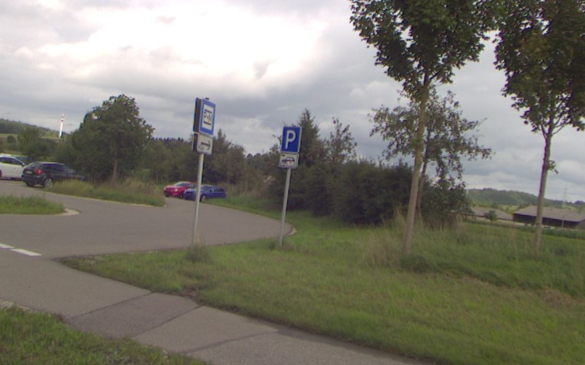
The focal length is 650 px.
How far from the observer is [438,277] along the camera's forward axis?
11804mm

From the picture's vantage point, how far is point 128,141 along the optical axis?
34105mm

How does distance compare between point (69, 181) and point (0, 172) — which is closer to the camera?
point (69, 181)

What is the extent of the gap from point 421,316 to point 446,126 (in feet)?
55.0

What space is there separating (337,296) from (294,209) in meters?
29.4

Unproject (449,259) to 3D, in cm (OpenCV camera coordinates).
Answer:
(284, 136, 1230)

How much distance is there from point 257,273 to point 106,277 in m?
2.49

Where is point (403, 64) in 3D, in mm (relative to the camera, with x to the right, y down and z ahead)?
(1998, -2073, 12240)

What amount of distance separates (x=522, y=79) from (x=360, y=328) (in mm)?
10426

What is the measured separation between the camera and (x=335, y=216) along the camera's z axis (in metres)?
30.8

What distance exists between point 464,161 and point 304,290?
15.9 m

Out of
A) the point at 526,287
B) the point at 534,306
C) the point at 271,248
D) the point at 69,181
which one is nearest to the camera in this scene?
the point at 534,306

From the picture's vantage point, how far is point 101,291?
8632 mm

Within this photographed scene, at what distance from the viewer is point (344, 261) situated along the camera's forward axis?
43.6 ft

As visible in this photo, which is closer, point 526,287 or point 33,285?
point 33,285

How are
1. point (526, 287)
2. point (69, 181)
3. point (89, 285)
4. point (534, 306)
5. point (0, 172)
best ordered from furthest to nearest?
point (0, 172), point (69, 181), point (526, 287), point (534, 306), point (89, 285)

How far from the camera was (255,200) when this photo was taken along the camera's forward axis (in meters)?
45.7

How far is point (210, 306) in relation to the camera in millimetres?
8846

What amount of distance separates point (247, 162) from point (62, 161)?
68.6ft

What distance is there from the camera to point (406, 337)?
26.9ft

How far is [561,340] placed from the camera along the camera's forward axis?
8.77m

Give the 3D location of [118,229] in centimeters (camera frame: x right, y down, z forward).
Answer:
(-457, 118, 1671)

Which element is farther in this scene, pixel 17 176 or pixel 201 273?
pixel 17 176
